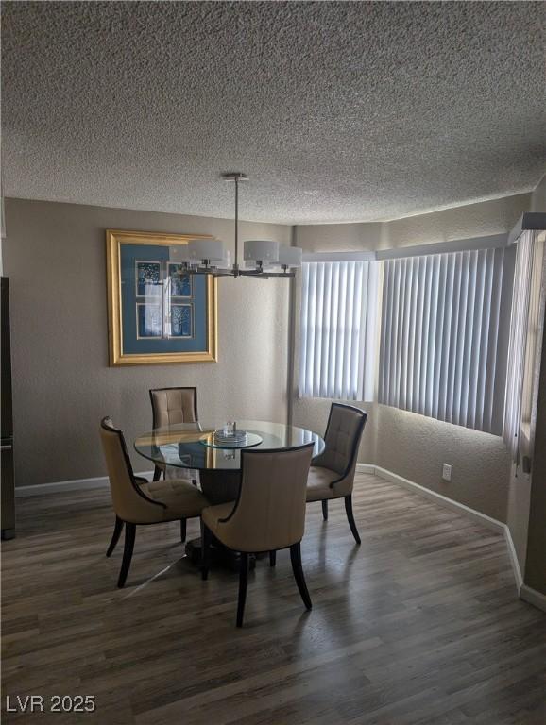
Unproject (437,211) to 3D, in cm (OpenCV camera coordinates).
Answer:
(142, -129, 438)

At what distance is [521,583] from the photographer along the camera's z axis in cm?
295

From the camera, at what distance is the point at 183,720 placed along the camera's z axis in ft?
6.64

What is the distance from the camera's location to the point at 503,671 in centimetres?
233

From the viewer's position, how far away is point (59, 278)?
4309 mm

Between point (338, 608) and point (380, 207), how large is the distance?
9.93 ft

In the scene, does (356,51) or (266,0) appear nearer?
(266,0)

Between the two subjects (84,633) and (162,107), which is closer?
(162,107)

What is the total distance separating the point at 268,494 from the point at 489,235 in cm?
263

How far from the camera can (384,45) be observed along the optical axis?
5.37ft

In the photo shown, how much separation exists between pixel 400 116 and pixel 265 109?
1.96 feet

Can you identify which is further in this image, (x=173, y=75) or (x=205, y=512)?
(x=205, y=512)

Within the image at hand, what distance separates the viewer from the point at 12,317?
13.6ft

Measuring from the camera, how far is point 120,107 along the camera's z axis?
2.16 metres

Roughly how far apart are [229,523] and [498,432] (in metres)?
2.25

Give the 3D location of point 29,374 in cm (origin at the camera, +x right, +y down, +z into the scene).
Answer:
(-204, 10, 427)

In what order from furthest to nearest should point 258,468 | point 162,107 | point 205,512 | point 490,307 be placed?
point 490,307 → point 205,512 → point 258,468 → point 162,107

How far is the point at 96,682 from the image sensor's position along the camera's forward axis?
222 centimetres

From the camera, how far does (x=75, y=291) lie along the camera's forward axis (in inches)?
172

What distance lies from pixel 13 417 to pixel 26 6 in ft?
11.5

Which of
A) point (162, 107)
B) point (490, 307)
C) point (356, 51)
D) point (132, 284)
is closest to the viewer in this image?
point (356, 51)

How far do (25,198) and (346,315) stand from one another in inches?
119

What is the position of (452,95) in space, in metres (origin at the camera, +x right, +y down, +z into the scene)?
(0.70, -1.05, 2.00)
